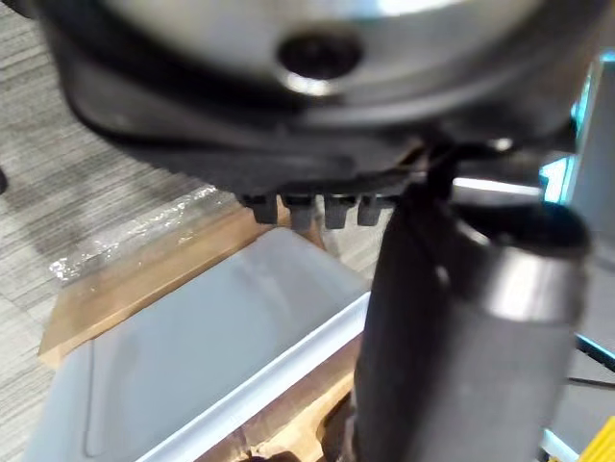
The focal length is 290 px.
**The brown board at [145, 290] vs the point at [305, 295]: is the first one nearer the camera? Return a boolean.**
false

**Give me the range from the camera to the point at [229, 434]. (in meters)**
0.326m

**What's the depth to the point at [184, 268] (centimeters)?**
58.2cm

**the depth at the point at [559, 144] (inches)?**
1.9in

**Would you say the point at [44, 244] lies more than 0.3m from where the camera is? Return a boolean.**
true

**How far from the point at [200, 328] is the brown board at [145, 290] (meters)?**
0.222m

